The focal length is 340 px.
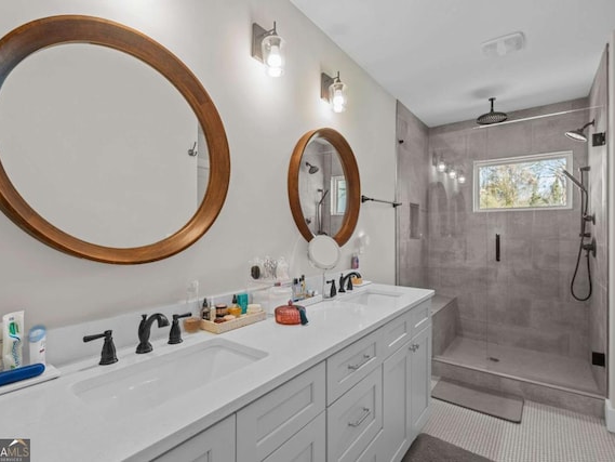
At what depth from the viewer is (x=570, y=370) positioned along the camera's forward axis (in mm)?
2840

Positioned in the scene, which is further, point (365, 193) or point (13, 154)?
point (365, 193)

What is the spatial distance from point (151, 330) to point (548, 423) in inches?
103

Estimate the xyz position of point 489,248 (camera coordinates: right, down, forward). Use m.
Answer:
(1.82, 0.17, 3.39)

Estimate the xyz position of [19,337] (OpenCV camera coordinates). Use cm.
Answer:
(-80, 29, 94)

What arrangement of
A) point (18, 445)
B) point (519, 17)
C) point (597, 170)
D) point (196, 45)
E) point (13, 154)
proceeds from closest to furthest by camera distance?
1. point (18, 445)
2. point (13, 154)
3. point (196, 45)
4. point (519, 17)
5. point (597, 170)

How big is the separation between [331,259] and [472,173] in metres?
2.16

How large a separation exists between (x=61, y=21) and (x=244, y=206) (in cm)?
93

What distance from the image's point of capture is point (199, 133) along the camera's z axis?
1.46m

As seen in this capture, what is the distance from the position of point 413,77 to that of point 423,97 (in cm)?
46

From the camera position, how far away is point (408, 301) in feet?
6.23

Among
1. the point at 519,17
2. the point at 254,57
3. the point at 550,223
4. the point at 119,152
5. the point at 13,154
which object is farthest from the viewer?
the point at 550,223

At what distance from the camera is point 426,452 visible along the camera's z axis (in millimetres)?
1960

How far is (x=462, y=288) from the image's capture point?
3.56 metres

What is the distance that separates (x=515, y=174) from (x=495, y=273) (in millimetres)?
980

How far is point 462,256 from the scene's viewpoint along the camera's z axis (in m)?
3.57

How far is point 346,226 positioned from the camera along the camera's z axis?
2399 millimetres

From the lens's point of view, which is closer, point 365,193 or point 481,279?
point 365,193

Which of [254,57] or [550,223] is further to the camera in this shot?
[550,223]

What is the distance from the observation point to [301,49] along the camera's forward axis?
2.02 meters

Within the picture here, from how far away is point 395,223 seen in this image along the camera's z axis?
10.3 feet

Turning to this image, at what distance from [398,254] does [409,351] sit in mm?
1407

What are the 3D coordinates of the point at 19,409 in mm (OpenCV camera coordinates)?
(-686, 425, 806)
